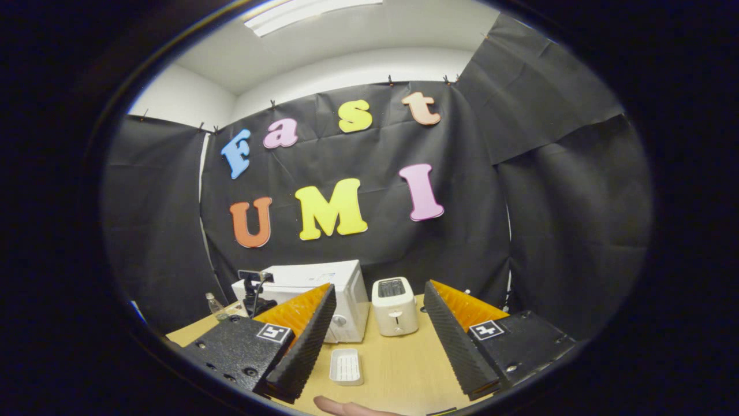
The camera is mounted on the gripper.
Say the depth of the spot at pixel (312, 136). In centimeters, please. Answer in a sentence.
The z-distance from the camera to the spot at pixel (312, 136) is 93.4 centimeters.
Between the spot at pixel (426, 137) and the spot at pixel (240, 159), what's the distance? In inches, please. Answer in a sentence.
Between the spot at pixel (426, 137) and the spot at pixel (240, 159), the distance is 44.4 inches.
